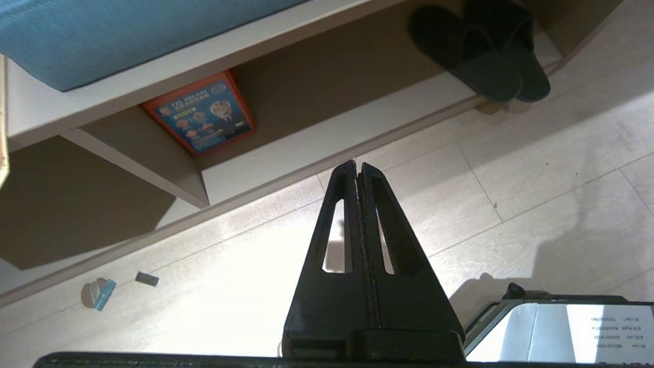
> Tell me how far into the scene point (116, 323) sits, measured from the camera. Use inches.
25.3
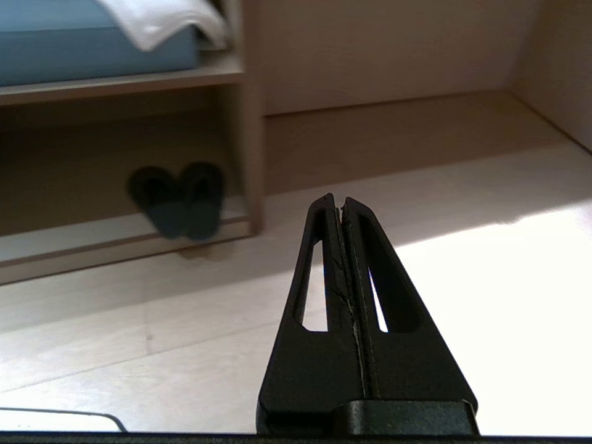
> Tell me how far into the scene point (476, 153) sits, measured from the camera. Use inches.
50.8
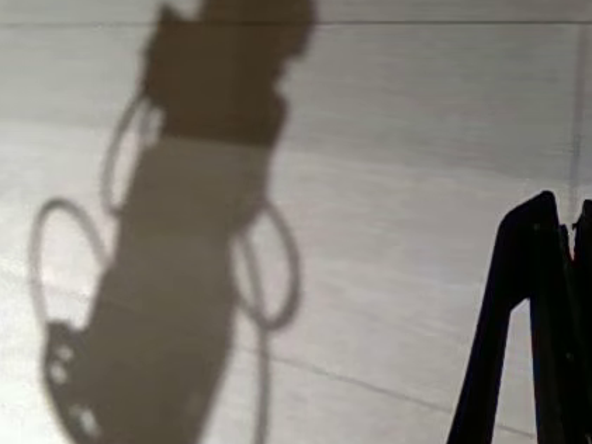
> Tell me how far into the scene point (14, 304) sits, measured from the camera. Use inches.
31.4
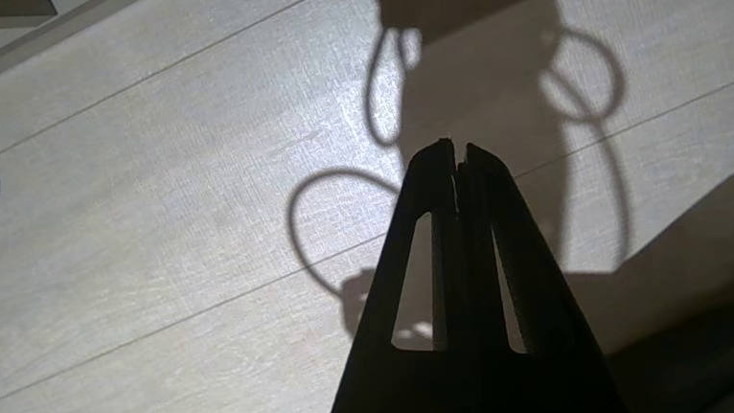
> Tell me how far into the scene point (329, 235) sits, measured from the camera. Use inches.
21.0
